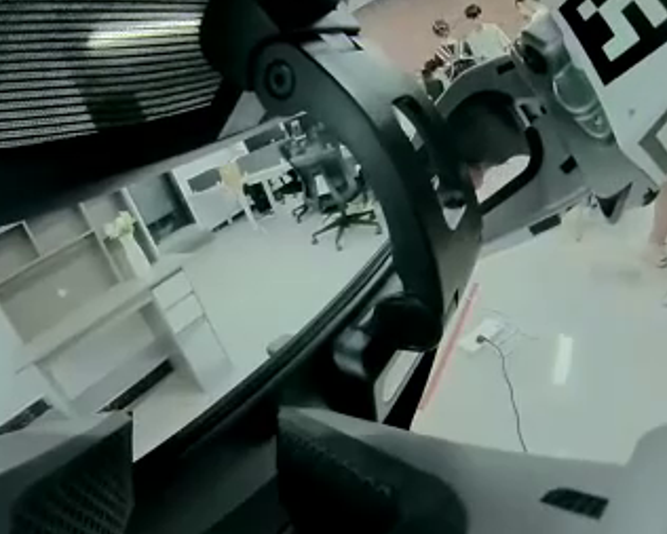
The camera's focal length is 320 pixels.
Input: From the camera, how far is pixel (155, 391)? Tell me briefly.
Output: Depth: 166 centimeters.
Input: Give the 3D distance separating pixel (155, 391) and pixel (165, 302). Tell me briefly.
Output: Roughly 71 centimeters.
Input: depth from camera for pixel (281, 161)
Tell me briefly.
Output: The camera is 345 centimeters from pixel (281, 161).
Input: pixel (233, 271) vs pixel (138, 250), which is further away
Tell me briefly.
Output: Pixel (233, 271) is more distant.
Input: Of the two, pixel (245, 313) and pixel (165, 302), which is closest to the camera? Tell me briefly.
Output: Pixel (165, 302) is nearer.
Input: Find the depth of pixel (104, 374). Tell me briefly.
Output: 136 centimeters, roughly.
